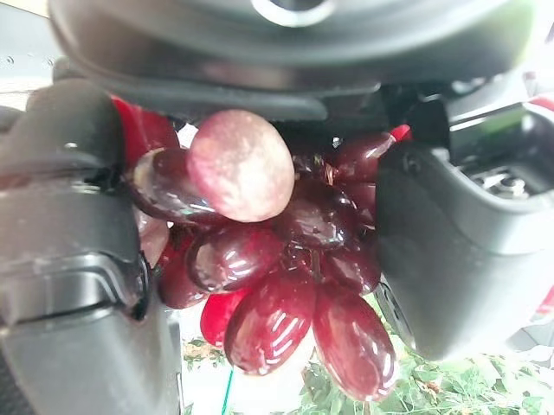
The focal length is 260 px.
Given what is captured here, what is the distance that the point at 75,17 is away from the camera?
0.127 ft

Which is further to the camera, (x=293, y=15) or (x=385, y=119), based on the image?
(x=385, y=119)

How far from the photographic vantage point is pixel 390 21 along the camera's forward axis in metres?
0.038

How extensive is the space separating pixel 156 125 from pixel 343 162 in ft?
0.183

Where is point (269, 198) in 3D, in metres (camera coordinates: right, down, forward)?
(-0.006, -0.005, 0.065)

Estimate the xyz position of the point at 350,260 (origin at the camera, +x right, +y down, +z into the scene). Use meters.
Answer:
(0.018, 0.013, 0.079)

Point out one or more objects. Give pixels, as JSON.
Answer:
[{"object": "grapes", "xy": [274, 258]}]

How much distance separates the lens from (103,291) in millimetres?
67

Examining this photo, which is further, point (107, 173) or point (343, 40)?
point (107, 173)

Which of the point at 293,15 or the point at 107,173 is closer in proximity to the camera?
the point at 293,15

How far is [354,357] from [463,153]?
60 mm

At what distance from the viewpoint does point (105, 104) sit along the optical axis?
0.066m

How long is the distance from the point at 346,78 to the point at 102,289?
7.6 cm

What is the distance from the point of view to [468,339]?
63 mm

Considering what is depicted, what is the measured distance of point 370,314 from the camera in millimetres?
79

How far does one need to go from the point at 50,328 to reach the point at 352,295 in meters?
0.079

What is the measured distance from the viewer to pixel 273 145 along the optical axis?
2.47 inches

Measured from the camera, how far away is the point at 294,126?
0.243 ft
